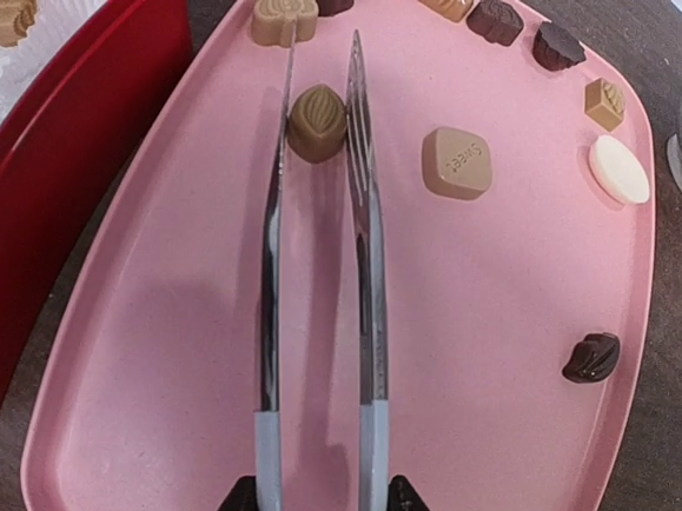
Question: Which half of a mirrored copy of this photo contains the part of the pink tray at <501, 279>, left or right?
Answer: Left.

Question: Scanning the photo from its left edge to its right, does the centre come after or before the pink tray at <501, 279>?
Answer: Before.

